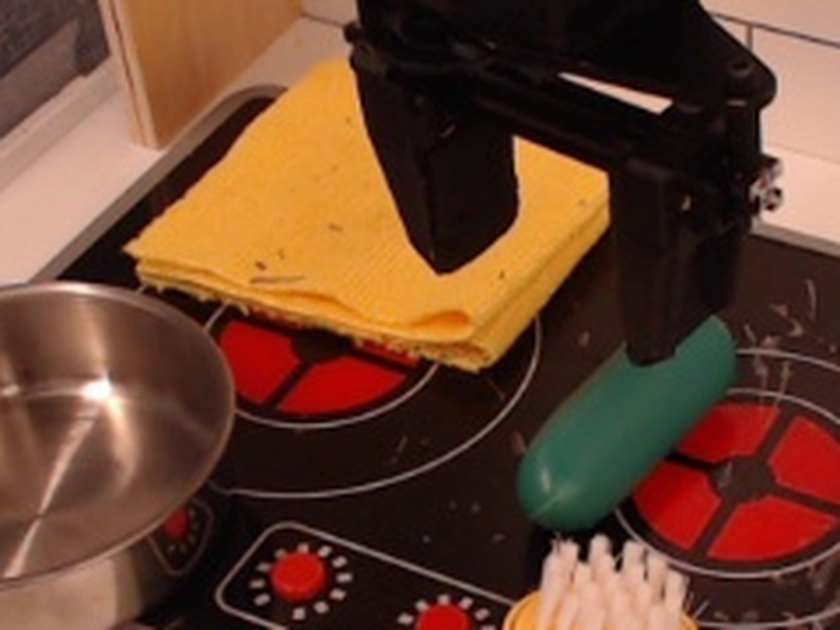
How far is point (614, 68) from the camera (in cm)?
37.8
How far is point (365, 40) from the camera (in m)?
0.417
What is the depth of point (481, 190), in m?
0.445
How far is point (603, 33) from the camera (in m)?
0.386
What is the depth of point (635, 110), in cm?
40.0
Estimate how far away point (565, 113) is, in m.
0.400
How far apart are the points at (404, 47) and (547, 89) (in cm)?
3.1
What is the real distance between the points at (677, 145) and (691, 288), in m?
0.040
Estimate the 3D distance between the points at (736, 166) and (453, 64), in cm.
6.8
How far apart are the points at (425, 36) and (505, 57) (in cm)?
3.7
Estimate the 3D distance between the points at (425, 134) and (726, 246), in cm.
6.4
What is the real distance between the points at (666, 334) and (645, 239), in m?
0.024
